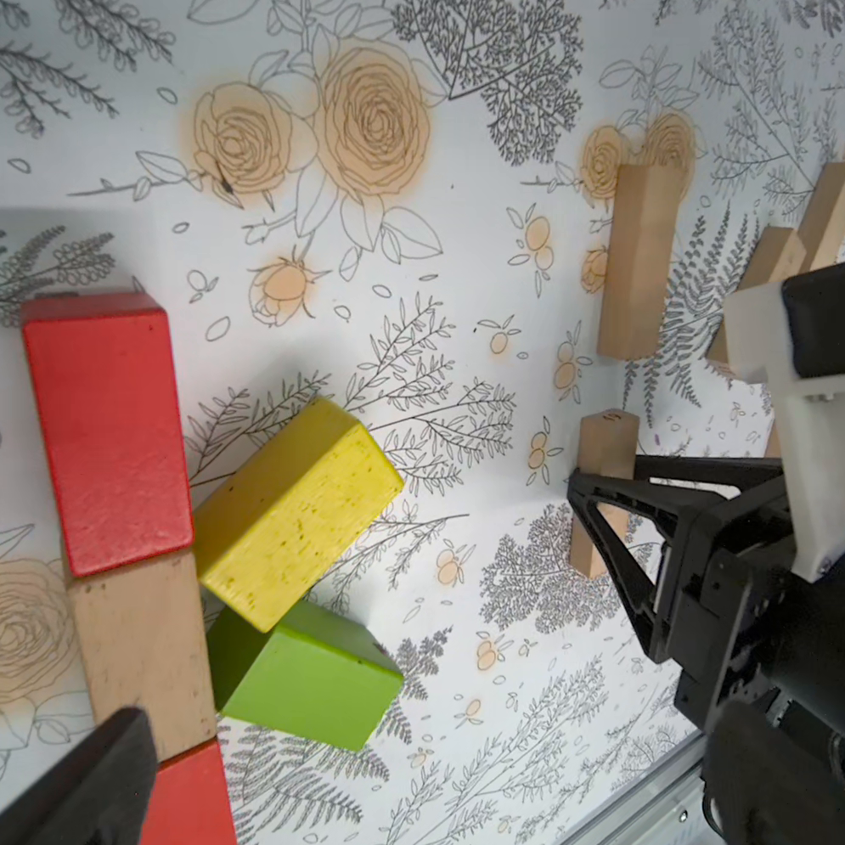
Give me the range from the camera to the red block at pixel column 94, row 338. Reply in plain English.

About 0.124 metres.

Give me the range from the camera to the yellow block at pixel column 275, row 526. Reply in plain English.

About 0.159 metres.

Give me the range from the camera to the green block at pixel column 309, row 678. Reply in plain English.

About 0.181 metres.

Give me the range from the camera to the plain tan rectangular wooden block at pixel column 649, row 196. Reply in plain English.

About 0.231 metres.

Hand frame: the plain tan rectangular wooden block at pixel column 649, row 196's up/down offset from the tool axis? Reply in plain English.

About 0.055 metres up.

How far to the side of the end effector does the green block at pixel column 309, row 678 lie? Reply in plain English.

Probably 0.036 metres left.

